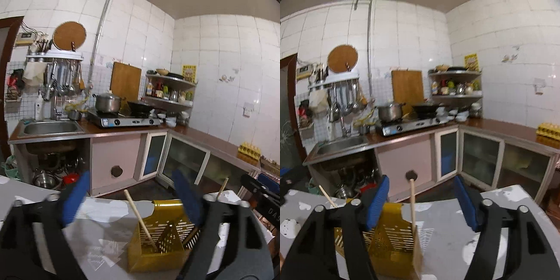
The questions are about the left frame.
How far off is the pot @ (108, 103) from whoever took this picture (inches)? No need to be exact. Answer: 44 inches
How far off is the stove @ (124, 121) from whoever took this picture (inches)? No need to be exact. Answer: 46 inches
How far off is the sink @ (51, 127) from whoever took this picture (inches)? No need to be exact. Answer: 35 inches
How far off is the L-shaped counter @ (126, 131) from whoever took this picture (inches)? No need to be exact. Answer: 44 inches
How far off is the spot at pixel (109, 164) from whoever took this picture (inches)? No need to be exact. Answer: 47 inches
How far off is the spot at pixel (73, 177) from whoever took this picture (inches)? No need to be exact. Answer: 43 inches
